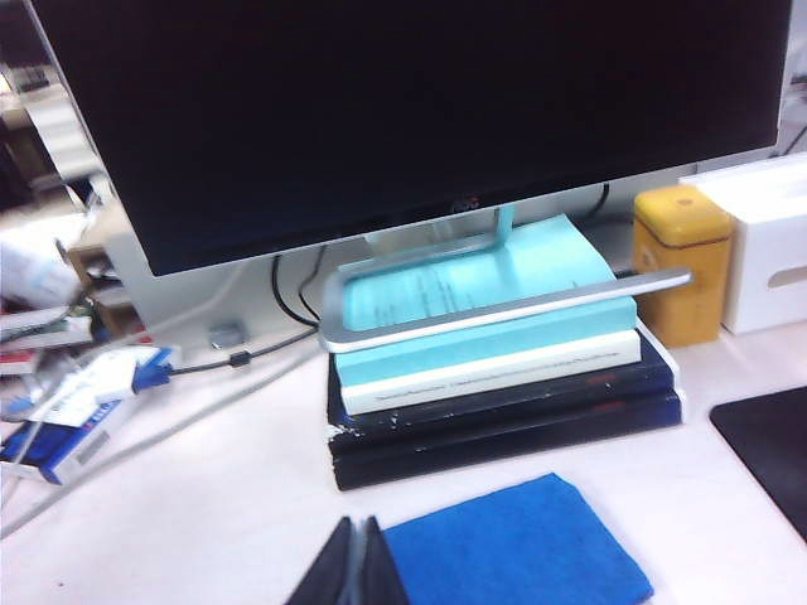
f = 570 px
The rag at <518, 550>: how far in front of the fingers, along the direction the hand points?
18.6 centimeters
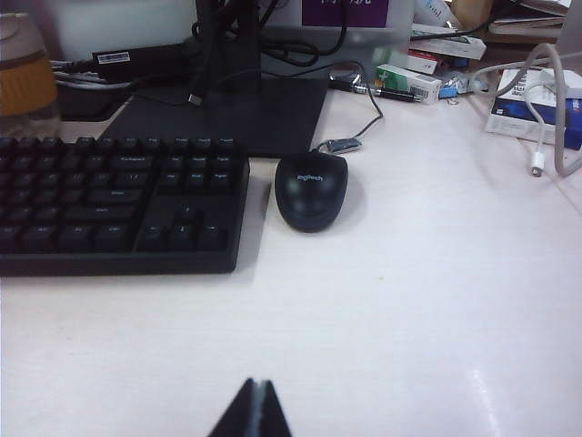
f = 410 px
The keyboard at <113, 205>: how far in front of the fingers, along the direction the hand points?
20.3 centimeters
